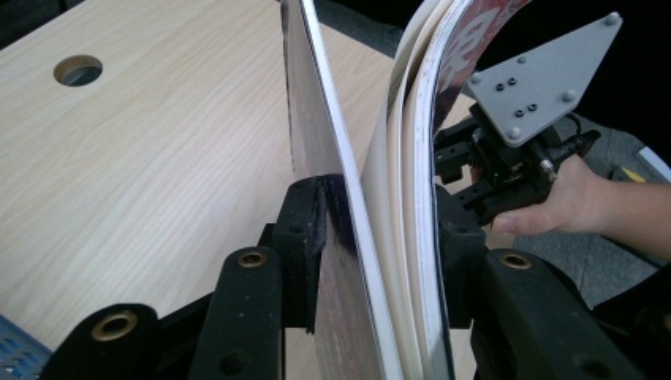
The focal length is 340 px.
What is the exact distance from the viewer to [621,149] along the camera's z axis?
132.4 cm

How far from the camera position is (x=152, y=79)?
0.399m

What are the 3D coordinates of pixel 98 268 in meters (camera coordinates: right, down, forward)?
(-0.206, 0.068, 0.297)

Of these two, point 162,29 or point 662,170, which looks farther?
point 662,170

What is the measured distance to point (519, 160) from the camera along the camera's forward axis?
22.0 cm

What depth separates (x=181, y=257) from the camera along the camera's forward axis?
312 millimetres

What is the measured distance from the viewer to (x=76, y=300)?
11.16 inches

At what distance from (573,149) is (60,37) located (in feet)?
1.773

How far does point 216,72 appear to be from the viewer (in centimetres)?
41.7

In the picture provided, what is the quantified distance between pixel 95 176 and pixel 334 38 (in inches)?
13.02

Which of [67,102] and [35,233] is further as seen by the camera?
[67,102]

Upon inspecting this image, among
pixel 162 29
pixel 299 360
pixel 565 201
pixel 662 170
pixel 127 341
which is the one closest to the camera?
pixel 127 341

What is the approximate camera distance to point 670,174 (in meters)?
1.246

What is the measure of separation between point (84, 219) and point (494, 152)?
354mm

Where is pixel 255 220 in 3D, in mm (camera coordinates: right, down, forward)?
(-78, 30, 337)

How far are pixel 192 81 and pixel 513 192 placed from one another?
0.362m

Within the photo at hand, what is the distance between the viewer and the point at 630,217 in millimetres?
267

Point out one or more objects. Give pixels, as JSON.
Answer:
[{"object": "white pages", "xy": [404, 157]}]
